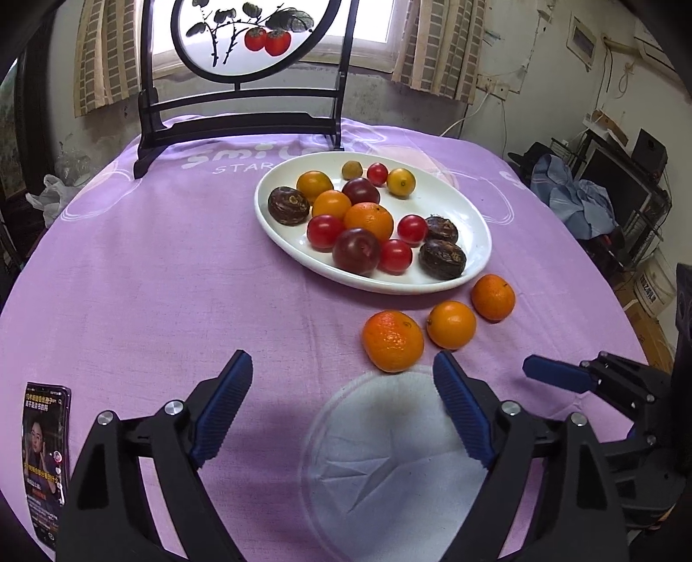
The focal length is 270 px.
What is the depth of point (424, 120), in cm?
95.4
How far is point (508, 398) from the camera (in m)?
0.170
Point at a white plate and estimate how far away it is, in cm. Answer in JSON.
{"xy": [433, 196], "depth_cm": 33.3}
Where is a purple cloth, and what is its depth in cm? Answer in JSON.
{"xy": [157, 276], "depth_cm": 20.0}
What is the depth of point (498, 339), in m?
0.208
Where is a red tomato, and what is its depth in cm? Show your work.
Position in the image: (397, 256)
Endpoints: (394, 274), (398, 240)
Size in pixels = √((398 − 394)² + (274 − 240)²) = 34 px
Actual size ≈ 2.9 cm
Depth = focal length × actual size ÷ size in pixels = 270 × 2.9 ÷ 34 = 23.0 cm
